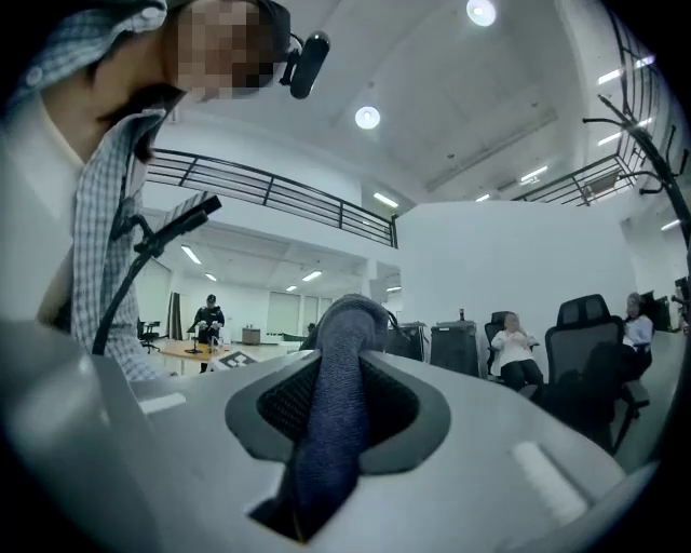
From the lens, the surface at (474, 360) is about 141 centimetres away.
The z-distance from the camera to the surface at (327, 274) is 435 centimetres.
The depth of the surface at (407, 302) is 295 centimetres.
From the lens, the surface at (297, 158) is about 286 centimetres away.
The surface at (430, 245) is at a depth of 269 centimetres.
